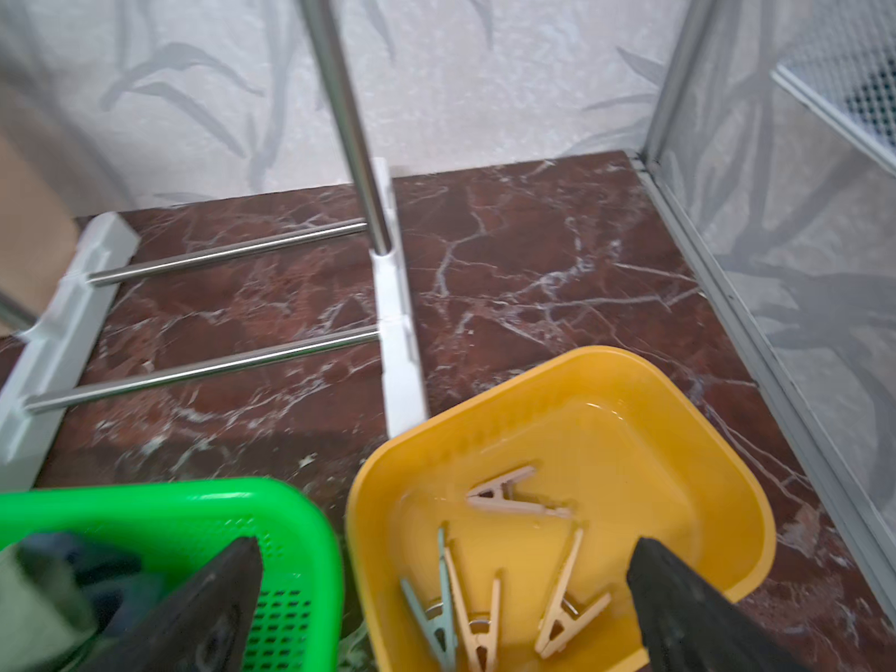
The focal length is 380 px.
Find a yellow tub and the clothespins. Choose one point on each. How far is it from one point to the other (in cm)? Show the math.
Yellow tub: pixel (587, 373), depth ≈ 30.5 cm
Clothespins: pixel (502, 503), depth ≈ 28.5 cm
Gap in the image plane ≈ 11.5 cm
Depth gap = 30.5 − 28.5 = 2.0 cm
Distance = √(gap in the image plane² + depth gap²) = √(11.5² + 2.0²) = 11.7 cm
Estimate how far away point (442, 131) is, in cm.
54.6
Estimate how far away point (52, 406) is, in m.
0.355
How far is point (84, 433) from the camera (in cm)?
37.0
